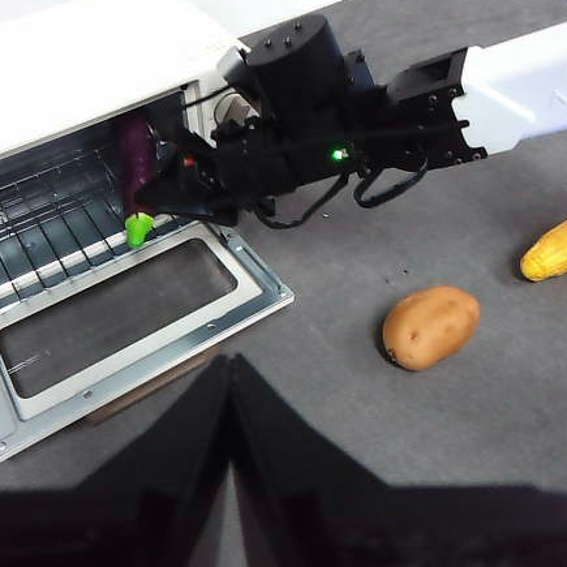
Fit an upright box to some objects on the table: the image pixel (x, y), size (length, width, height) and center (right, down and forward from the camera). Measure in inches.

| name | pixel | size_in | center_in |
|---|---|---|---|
| brown potato | [430, 325] | [3.4, 2.1, 2.3] | [5.1, 1.8, 21.8] |

